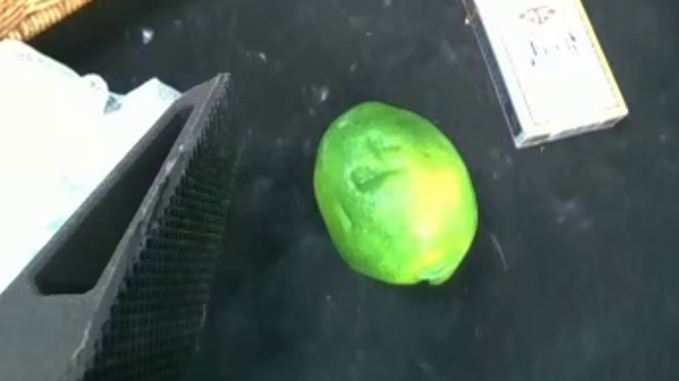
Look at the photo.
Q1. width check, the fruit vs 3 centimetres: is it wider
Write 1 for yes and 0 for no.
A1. 1

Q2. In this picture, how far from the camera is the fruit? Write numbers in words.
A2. Twenty-five centimetres

